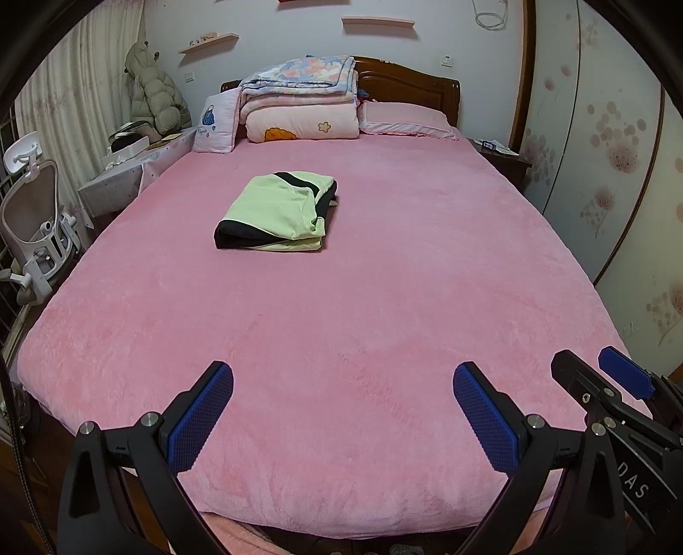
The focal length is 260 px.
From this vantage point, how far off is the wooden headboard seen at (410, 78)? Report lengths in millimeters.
1354mm.
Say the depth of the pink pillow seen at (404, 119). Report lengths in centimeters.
135.5cm.
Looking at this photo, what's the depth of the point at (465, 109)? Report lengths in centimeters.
150.6cm.
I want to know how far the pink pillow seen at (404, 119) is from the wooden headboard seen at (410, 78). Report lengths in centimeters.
42.8cm.
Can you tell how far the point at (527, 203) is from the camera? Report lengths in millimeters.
791mm.
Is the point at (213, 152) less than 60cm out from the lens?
No.
